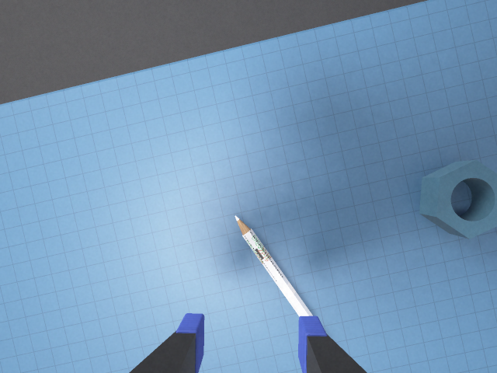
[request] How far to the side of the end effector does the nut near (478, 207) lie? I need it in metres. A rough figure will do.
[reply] right: 0.13 m
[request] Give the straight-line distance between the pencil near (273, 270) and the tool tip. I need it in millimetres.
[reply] around 71 mm
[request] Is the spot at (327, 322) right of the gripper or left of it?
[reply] right
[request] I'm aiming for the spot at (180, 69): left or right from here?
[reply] left
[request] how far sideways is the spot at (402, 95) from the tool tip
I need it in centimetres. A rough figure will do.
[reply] right: 9 cm
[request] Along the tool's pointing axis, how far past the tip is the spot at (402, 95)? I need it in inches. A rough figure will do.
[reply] around 3 in
